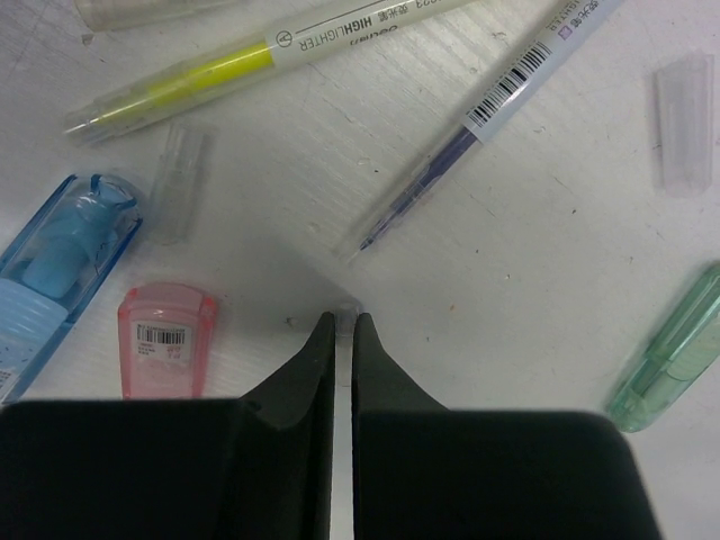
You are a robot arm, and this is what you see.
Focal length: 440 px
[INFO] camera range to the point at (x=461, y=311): 6.2 in.
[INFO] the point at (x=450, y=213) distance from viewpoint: 5.4 in.
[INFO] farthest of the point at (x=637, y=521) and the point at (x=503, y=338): The point at (x=503, y=338).
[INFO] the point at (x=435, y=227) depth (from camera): 5.5 in.
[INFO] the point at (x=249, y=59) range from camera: 4.1 in.
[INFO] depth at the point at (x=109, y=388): 6.0 in.
